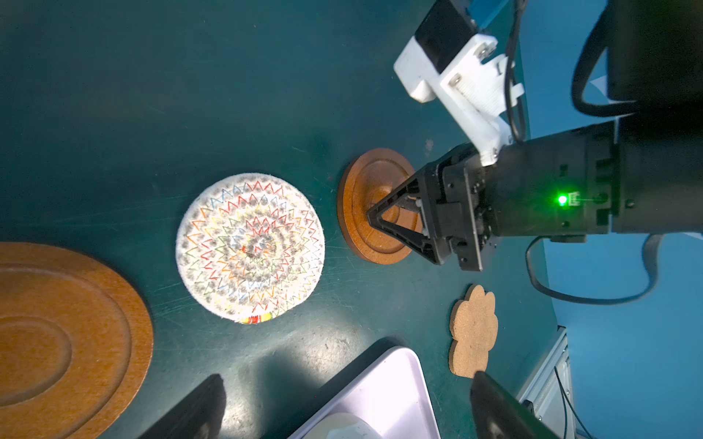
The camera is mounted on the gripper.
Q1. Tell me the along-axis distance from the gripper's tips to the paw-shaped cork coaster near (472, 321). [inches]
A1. 7.8 inches

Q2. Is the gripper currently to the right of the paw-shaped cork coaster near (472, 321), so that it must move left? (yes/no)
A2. no

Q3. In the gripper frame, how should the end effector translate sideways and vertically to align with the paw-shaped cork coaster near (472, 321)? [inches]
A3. right: 7.0 inches, down: 6.2 inches

